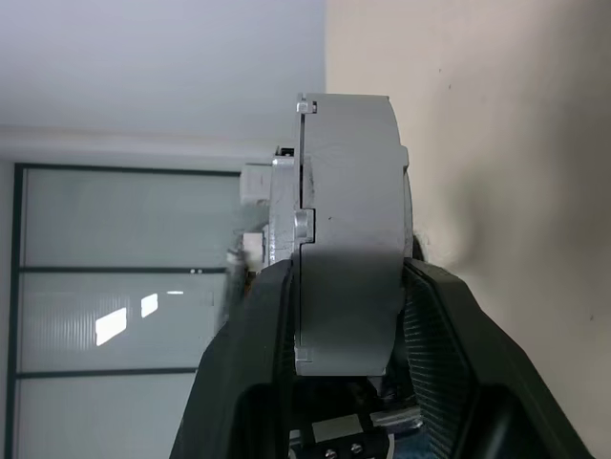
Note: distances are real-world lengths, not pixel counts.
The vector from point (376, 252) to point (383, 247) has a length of 0.2 cm.
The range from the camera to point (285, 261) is 8.9 cm.
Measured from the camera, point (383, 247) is 9.2 cm away.
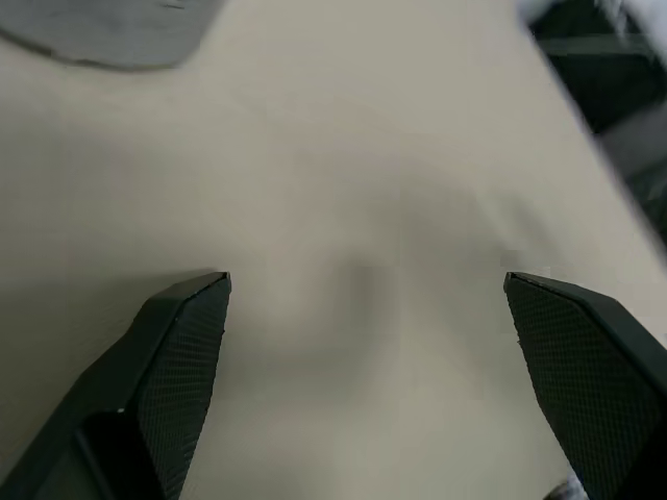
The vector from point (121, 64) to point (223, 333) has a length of 8.0 cm.
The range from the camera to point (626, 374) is 6.1 cm.
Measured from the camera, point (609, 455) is 6.5 cm away.
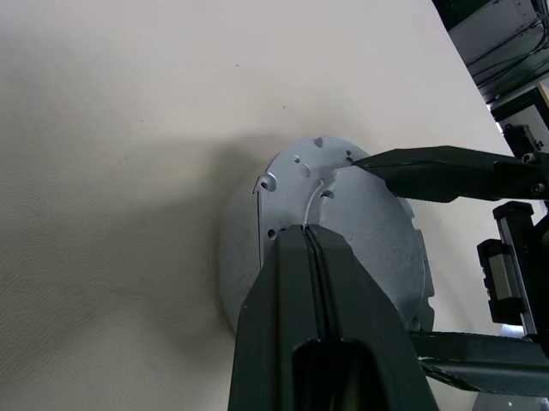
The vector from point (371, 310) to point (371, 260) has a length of 6.2 cm.
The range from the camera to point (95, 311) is 9.5 cm.
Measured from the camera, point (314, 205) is 11.3 cm away.
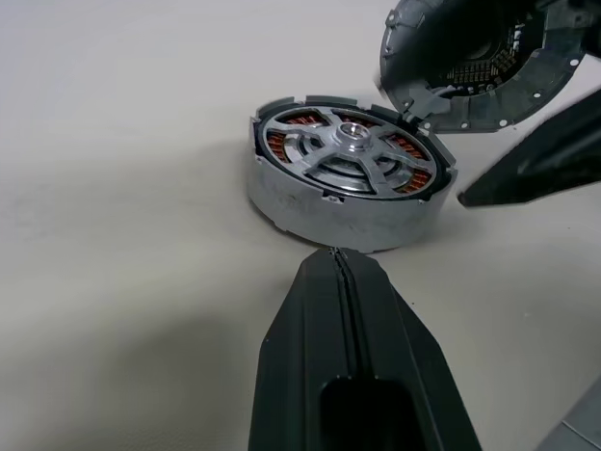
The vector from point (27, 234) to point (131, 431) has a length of 8.0 cm.
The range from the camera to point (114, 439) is 9.0 cm.
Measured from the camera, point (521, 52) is 14.1 cm away.
